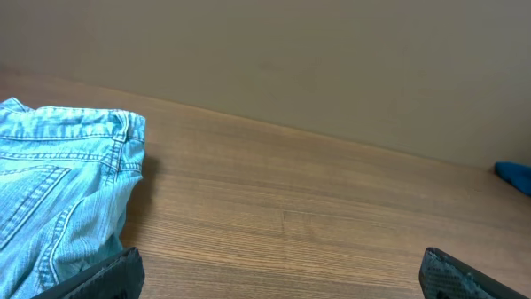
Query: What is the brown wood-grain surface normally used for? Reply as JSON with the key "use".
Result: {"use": "holding or supporting things placed on it"}
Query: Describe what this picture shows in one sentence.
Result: A light blue denim item lies at the left of a brown wood-grain surface in front of a plain wall, with a bit of dark blue material at the right edge and black gripper fingers in the bottom corners.
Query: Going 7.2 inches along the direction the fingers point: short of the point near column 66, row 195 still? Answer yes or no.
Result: no
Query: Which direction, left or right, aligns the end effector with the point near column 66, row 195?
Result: left
